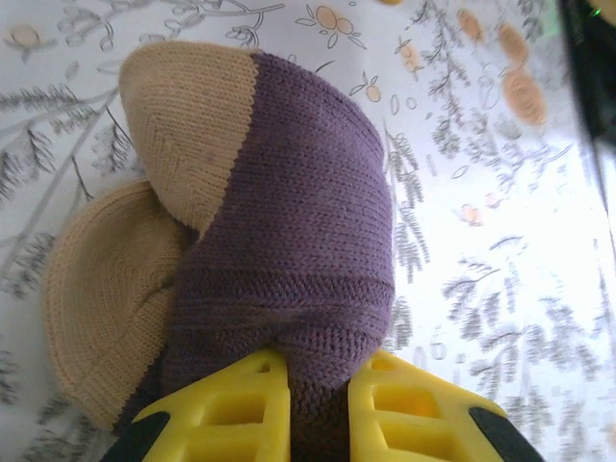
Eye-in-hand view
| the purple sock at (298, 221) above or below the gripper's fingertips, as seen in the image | Above. |
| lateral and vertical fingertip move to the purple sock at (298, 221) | 0 cm to the left; 4 cm up. |
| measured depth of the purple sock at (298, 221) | 8 cm. |
